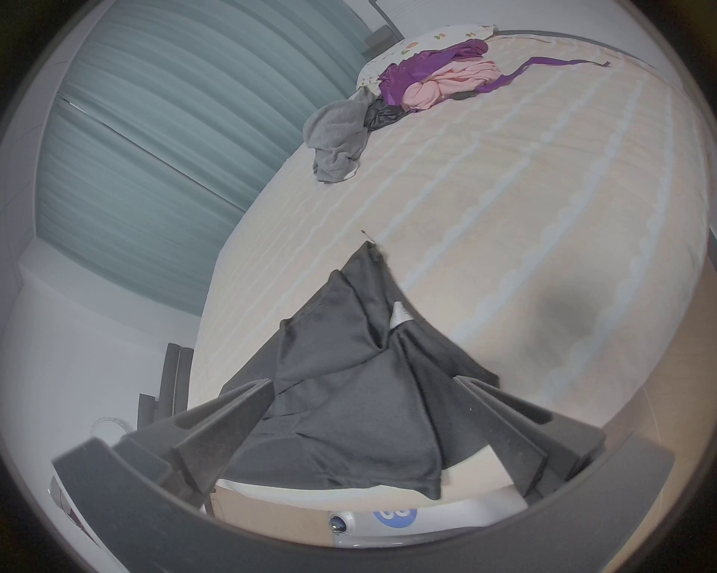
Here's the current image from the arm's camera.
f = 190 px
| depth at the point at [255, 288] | 45.5 cm |
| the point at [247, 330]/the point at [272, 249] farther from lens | the point at [272, 249] |
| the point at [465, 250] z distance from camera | 16.8 cm |
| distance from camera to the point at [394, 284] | 20.5 cm |
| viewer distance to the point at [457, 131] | 22.8 cm |
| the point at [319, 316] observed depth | 24.8 cm |
